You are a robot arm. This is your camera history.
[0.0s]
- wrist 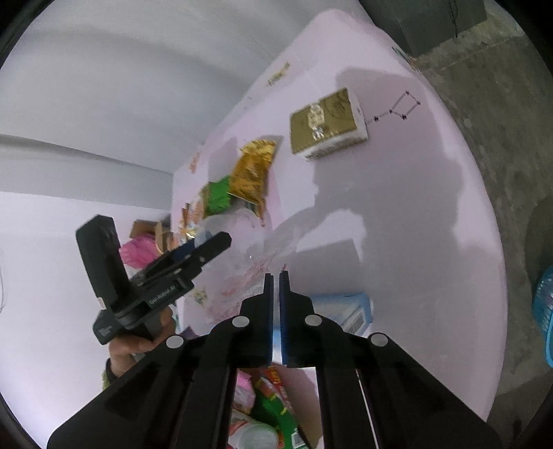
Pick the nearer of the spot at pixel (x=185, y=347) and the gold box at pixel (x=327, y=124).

spot at pixel (x=185, y=347)

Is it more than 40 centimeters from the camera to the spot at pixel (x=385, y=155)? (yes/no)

no

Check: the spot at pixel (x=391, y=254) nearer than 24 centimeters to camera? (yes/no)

yes

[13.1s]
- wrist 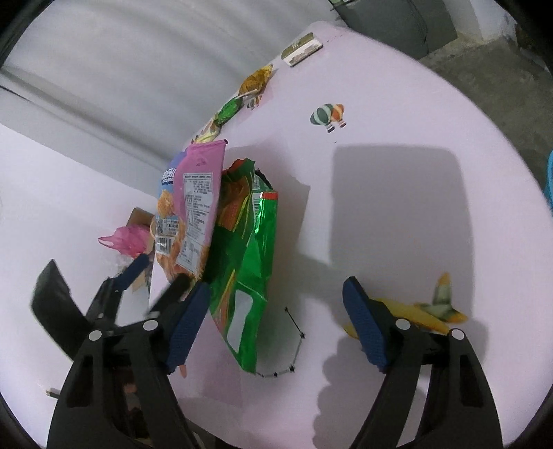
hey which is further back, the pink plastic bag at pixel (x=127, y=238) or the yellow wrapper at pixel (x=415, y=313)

pink plastic bag

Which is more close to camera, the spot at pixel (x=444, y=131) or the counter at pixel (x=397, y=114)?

spot at pixel (x=444, y=131)

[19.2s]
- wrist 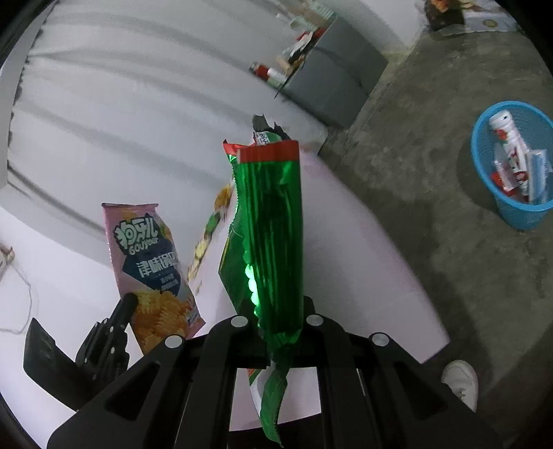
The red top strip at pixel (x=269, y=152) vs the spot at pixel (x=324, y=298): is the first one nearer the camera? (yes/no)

yes

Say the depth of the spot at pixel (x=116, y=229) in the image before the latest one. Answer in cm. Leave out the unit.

109.3

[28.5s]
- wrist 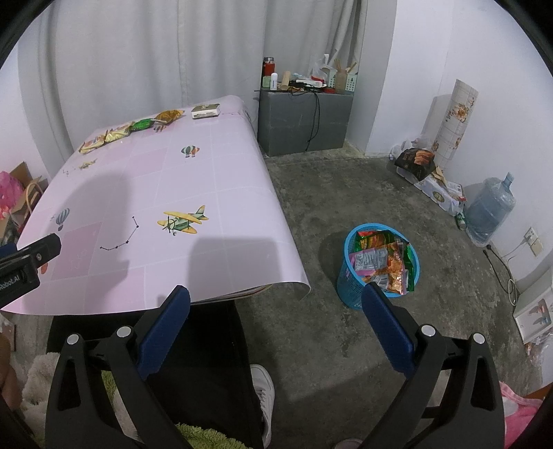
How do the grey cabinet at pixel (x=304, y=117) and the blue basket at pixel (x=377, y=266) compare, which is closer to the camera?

blue basket

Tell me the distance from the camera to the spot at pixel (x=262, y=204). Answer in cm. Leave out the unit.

28.4

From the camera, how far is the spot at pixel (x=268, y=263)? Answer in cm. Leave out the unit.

22.2

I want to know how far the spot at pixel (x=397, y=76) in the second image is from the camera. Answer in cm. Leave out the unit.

14.1

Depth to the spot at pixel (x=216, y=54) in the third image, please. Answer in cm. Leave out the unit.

82.0

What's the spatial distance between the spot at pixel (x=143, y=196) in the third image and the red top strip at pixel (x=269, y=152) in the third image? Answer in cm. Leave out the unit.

123.0

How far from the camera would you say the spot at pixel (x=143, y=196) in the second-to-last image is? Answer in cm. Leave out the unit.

102.8

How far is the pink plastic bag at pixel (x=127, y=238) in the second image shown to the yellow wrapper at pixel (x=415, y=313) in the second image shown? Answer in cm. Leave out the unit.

141.4

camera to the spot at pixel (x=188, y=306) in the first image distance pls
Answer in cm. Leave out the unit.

45.3

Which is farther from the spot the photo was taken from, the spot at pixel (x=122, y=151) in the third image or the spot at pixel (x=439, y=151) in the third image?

spot at pixel (x=122, y=151) in the third image

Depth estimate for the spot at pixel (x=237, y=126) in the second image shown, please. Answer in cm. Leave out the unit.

34.5

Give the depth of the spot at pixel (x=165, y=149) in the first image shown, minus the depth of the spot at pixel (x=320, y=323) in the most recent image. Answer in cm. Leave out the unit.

22.1

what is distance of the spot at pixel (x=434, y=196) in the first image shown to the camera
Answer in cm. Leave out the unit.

13.8

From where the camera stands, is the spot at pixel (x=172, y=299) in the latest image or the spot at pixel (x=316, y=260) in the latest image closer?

spot at pixel (x=172, y=299) in the latest image

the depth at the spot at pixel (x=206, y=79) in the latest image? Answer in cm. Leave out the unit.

85.8

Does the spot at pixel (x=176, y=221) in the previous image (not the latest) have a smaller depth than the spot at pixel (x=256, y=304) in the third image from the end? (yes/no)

no

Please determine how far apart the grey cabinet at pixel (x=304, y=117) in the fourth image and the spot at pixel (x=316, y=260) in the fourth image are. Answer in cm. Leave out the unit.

80.1

